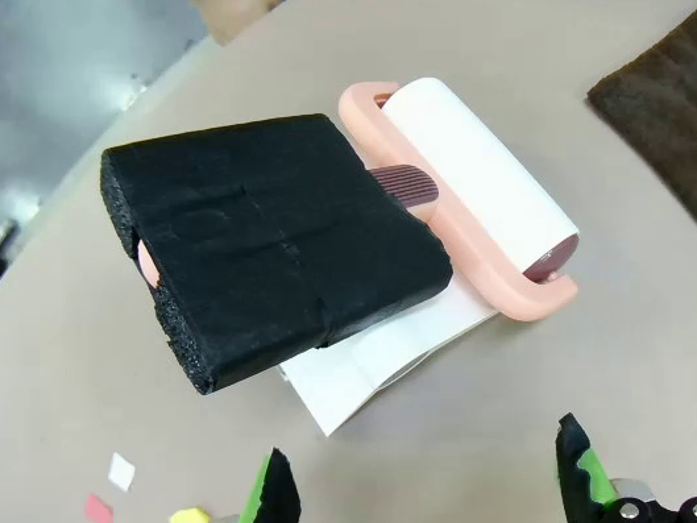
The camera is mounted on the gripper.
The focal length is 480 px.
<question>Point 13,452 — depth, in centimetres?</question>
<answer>around 28.9 centimetres</answer>
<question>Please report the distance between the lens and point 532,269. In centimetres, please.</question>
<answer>around 18.2 centimetres</answer>
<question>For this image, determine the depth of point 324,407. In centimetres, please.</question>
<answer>around 22.8 centimetres</answer>
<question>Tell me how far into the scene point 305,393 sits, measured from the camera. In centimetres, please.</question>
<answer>around 23.8 centimetres</answer>
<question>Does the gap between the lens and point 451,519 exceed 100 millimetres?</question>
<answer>yes</answer>
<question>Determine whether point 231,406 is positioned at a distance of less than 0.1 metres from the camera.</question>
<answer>no</answer>
